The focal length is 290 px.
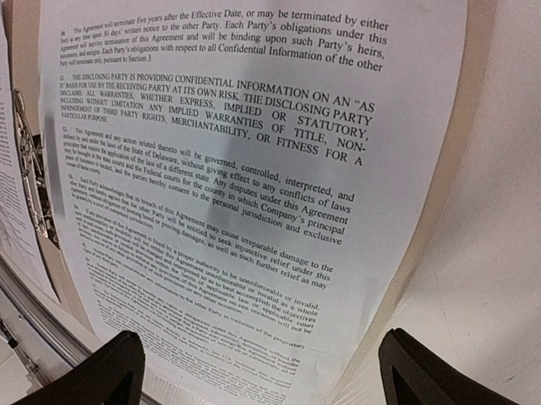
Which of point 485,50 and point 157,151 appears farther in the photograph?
point 157,151

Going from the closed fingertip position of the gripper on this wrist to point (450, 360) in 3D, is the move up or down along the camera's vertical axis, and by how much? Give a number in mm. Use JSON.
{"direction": "down", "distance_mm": 27}

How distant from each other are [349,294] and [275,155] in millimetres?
65

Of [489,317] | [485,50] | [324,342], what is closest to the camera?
[485,50]

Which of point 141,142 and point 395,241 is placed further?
point 141,142

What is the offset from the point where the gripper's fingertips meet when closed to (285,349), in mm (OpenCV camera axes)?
(12, 27, 49)

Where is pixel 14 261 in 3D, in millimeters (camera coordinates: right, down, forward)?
(-327, 76, 278)

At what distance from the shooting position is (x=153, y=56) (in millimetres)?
105

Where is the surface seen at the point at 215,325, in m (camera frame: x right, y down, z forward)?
(-0.028, 0.070, 0.154)

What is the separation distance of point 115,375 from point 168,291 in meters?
0.082

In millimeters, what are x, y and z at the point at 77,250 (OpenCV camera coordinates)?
(-138, 35, 182)

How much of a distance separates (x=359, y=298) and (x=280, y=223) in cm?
4.7

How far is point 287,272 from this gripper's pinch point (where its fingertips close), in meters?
0.038

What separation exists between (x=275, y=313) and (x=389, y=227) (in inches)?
2.76

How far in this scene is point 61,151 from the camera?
149mm

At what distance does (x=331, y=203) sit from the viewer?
0.103 meters

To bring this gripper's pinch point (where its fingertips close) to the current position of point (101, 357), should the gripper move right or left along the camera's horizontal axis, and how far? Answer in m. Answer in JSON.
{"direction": "left", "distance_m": 0.049}

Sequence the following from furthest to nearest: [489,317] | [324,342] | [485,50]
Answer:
1. [324,342]
2. [489,317]
3. [485,50]

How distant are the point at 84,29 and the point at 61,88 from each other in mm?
40

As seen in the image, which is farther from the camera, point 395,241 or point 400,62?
point 395,241

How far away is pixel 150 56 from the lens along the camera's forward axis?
10.6 centimetres

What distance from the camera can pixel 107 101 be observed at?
12.2cm

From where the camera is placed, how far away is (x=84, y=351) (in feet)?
0.939

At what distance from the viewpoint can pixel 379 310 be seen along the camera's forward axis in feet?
0.372

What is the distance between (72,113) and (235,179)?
0.108 meters

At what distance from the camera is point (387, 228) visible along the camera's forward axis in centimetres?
9.9

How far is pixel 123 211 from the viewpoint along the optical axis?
14.5cm
